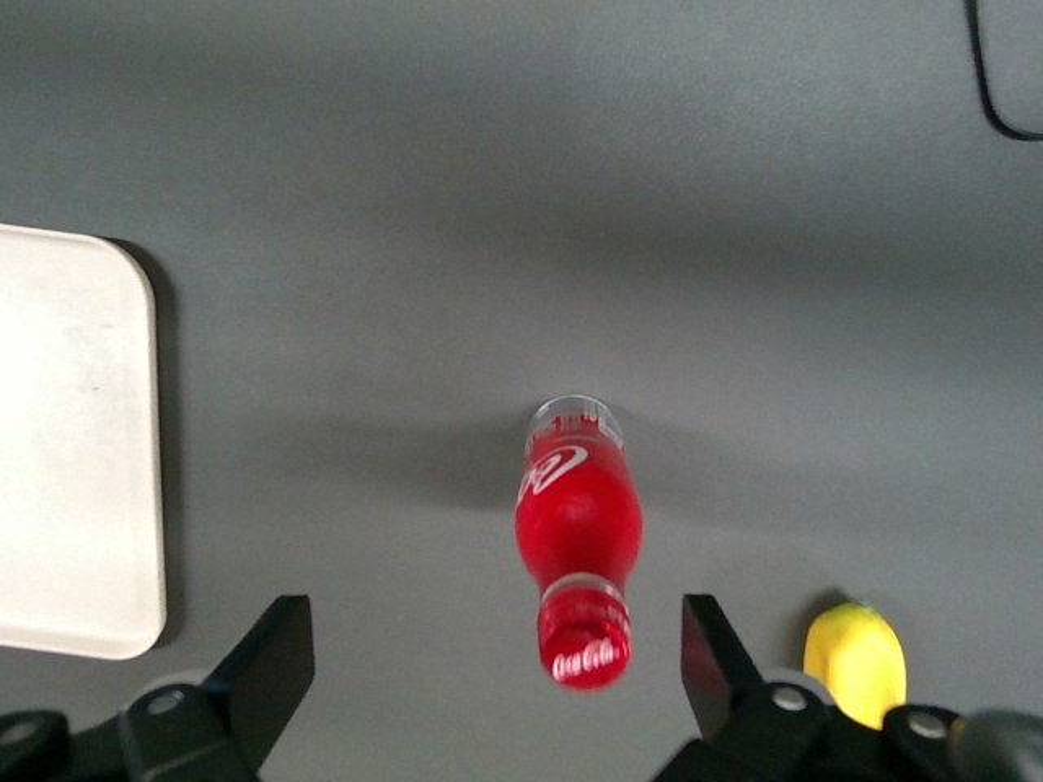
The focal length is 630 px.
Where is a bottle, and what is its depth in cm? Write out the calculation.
Location: (579, 528)
Opposite edges: (517, 543), (641, 543)
Size in the image = 641 - 517 = 124 px
True size: about 4.4 cm
Distance from the camera = focal length * true size / size in the image = 630 * 4.4 / 124 = 22.4 cm
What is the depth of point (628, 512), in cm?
22.5
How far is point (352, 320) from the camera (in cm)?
34.2
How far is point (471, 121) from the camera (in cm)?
31.4
